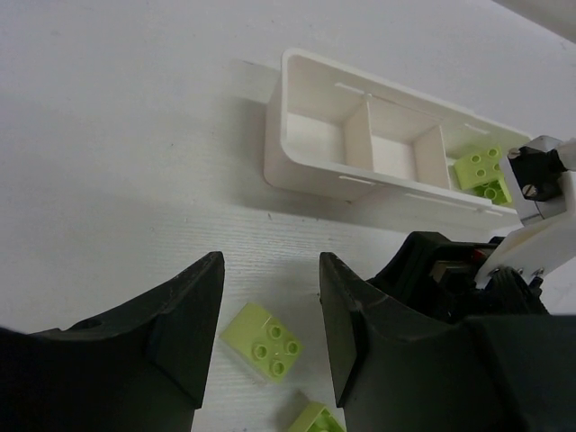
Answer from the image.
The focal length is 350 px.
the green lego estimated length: 0.050 m
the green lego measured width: 0.033 m
